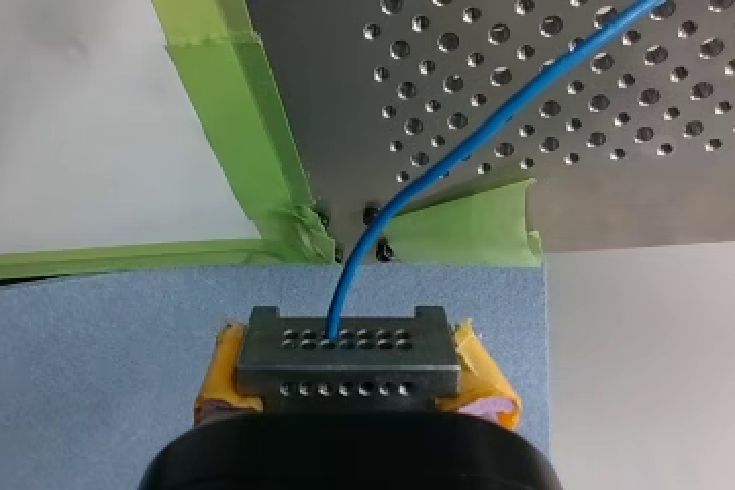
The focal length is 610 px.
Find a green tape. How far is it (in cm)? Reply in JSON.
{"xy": [466, 231], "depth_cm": 32.2}
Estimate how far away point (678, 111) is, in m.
0.27
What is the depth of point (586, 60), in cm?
25.5
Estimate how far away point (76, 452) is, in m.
0.54
